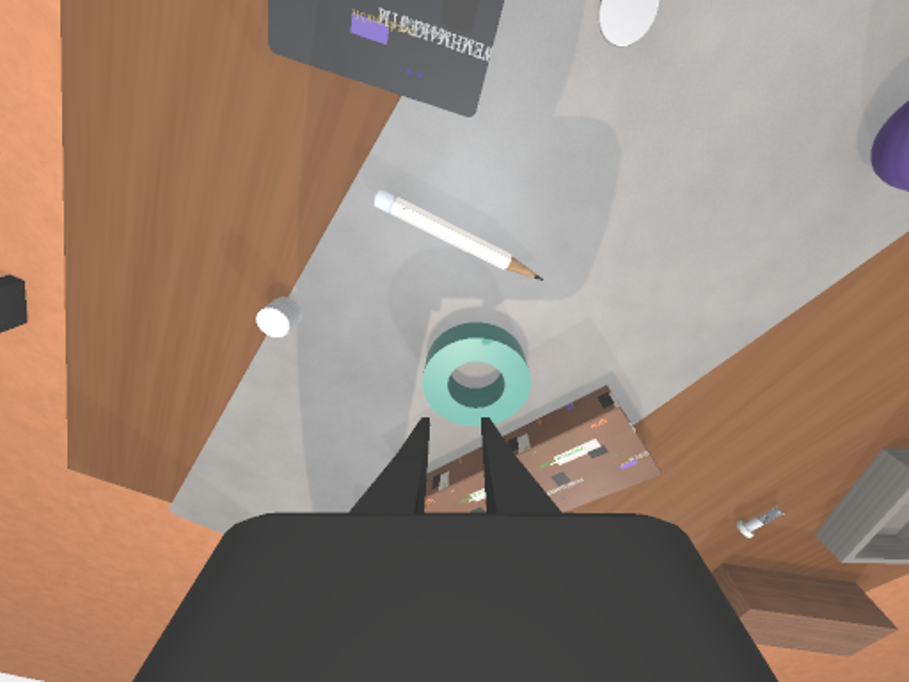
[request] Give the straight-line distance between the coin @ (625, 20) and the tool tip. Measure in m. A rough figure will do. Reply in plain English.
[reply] The coin @ (625, 20) is located 0.17 meters from the end effector's fingertips.
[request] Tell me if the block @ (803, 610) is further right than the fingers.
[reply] Yep.
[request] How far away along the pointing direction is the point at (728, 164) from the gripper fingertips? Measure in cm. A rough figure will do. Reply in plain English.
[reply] The forward distance from the fingertips along the gripper's pointing direction to the point at (728, 164) is 5 centimeters.
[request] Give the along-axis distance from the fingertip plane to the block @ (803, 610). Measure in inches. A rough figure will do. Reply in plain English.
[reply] The axial distance from the jaws to the block @ (803, 610) is 1 inch.
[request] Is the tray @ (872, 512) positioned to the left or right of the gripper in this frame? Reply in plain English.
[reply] The lateral correction needed for the tray @ (872, 512) is to the right.
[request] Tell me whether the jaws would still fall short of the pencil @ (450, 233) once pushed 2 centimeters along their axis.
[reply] Yep.
